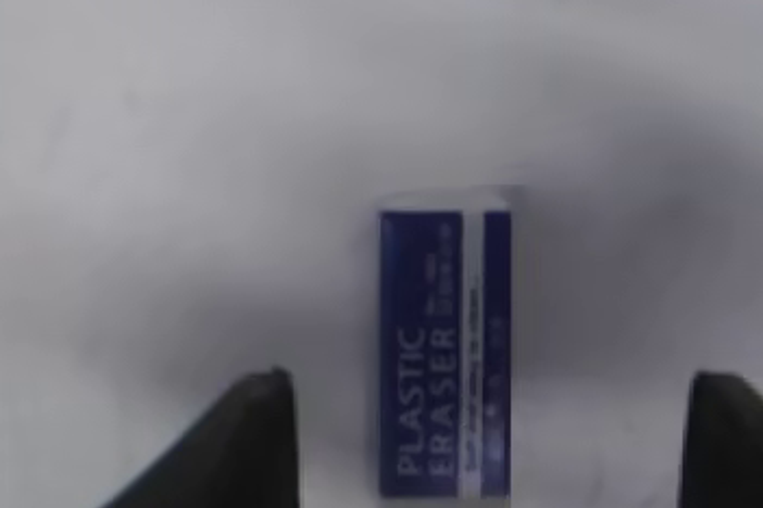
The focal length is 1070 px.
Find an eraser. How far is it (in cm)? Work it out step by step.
Location: (448, 357)
Edge pixels: (379, 362), (510, 363)
Span in the image = √((510 - 379)² + (363 - 362)²) = 131 px
Actual span ≈ 1.9 cm
Distance = focal length · actual span / span in the image = 1070 · 1.9 / 131 = 15.5 cm
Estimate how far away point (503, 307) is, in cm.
15.5
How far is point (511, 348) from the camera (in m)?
0.16
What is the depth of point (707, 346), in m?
0.17
